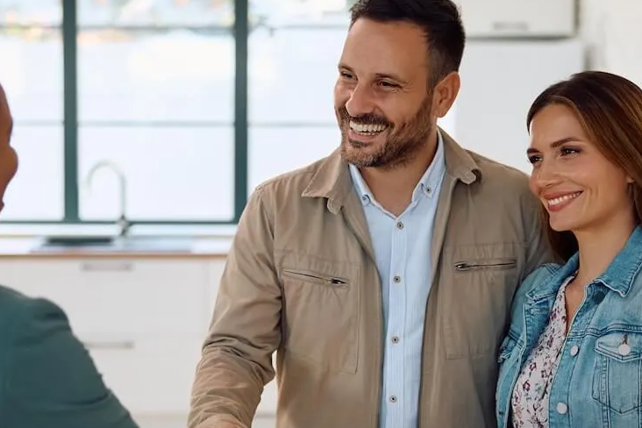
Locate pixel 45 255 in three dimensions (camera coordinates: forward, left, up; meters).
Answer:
(5.04, 1.22, -0.18)

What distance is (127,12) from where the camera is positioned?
18.8ft

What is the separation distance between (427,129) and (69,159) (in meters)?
3.98

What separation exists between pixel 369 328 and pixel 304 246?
184 millimetres

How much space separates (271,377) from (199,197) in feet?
13.0

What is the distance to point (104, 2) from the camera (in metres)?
5.71

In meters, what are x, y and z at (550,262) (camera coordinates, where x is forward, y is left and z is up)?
(1.97, -0.38, -0.08)

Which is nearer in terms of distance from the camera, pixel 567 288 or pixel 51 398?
pixel 51 398

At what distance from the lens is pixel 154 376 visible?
5146 millimetres

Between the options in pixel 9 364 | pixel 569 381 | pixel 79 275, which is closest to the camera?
pixel 9 364

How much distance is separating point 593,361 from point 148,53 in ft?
14.4

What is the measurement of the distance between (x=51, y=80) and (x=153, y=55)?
0.53 m

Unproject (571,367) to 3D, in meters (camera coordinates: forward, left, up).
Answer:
(1.71, -0.37, -0.22)

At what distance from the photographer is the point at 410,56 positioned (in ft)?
6.52

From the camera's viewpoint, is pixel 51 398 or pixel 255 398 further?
pixel 255 398

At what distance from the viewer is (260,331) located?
199 cm

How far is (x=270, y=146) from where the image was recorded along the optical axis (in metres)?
5.82

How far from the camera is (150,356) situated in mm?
5143

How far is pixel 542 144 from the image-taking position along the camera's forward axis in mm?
1810

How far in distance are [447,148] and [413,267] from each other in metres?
0.23

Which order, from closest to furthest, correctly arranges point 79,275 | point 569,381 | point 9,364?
point 9,364
point 569,381
point 79,275

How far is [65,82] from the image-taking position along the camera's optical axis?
5693 millimetres

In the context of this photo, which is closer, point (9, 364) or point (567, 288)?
point (9, 364)
